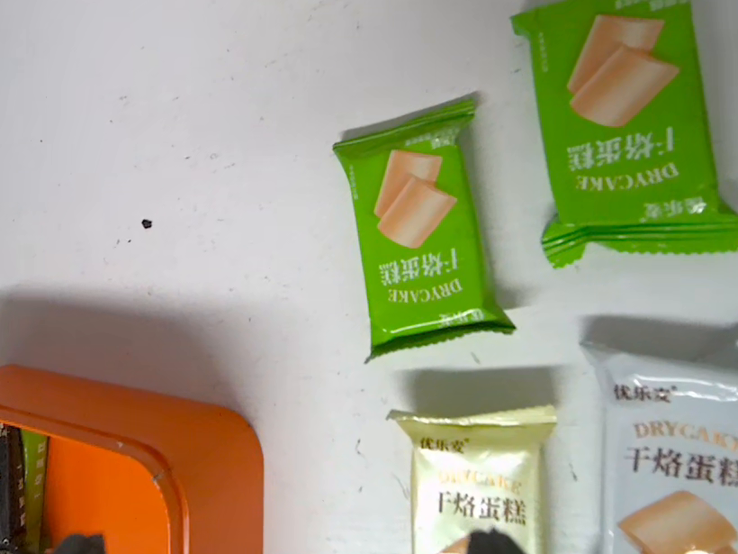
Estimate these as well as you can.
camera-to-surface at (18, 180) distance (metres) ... 0.308
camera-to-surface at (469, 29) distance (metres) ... 0.222
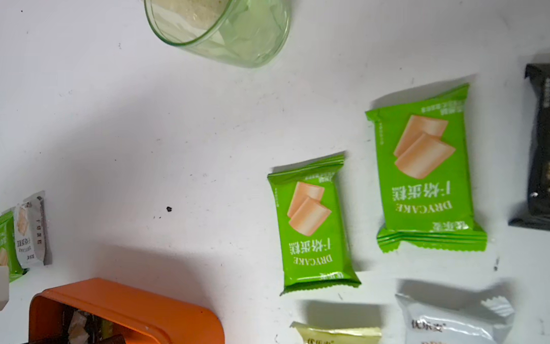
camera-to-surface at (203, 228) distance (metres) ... 0.278
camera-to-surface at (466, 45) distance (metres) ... 0.207
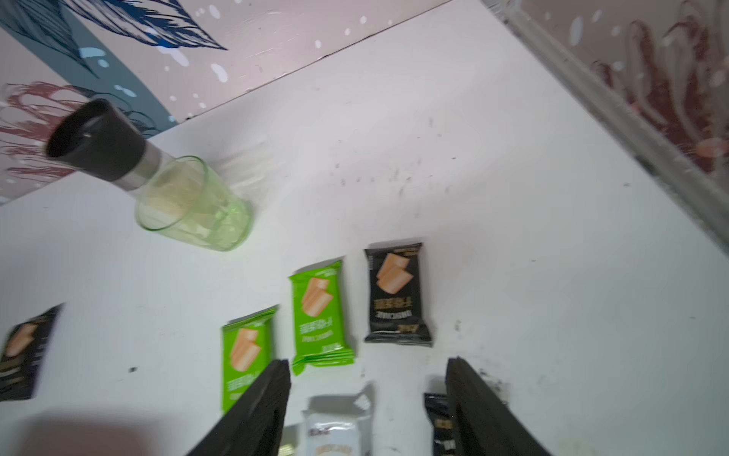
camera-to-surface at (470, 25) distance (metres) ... 0.346
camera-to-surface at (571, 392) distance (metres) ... 0.171
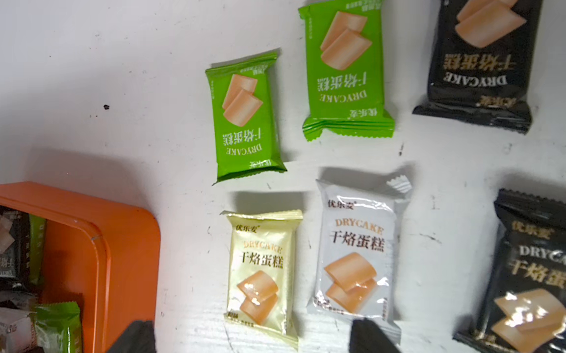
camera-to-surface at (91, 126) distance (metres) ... 0.274
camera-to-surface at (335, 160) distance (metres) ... 0.217
